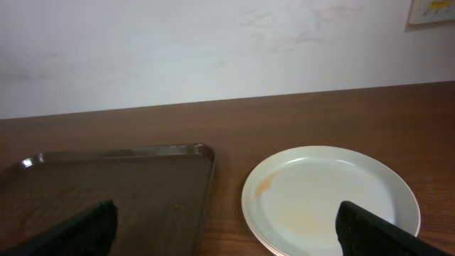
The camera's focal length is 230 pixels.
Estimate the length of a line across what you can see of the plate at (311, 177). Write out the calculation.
Real size: about 19.6 cm
Opposite edges: (242, 200), (416, 200)
Apparent size = 416 - 242 = 174 px
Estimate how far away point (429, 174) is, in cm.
31.0
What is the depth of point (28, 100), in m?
0.710
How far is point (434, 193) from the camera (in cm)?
28.5
